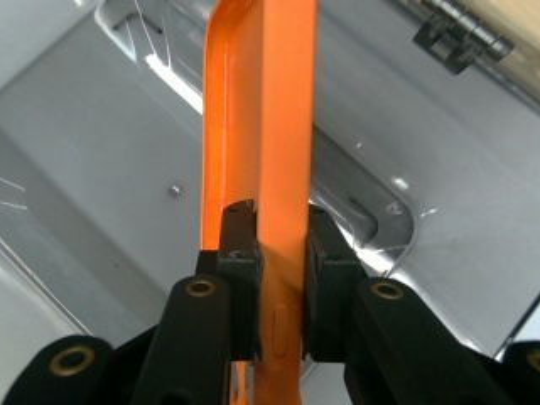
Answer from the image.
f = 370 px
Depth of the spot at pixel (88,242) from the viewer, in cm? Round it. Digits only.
18

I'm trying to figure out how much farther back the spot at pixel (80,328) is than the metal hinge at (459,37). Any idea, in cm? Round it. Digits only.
6

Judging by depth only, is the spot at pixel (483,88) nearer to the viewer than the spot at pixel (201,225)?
nope

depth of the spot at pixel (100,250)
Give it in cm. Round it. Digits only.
18

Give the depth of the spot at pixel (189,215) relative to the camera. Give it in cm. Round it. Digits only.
19

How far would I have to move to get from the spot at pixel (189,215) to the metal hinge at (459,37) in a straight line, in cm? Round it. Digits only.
14

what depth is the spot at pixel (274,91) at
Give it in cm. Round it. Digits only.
8

